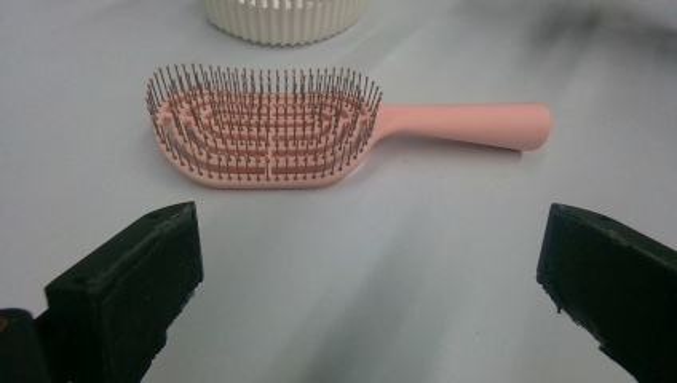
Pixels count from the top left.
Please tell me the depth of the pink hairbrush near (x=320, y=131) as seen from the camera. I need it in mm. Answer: around 196 millimetres
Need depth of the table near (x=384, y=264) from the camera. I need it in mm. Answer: around 168 millimetres
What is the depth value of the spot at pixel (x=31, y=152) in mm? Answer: around 186 millimetres
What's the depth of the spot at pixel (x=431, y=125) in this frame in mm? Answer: around 198 millimetres
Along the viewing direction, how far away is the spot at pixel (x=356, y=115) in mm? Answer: around 194 millimetres
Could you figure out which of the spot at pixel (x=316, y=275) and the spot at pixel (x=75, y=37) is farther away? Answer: the spot at pixel (x=75, y=37)
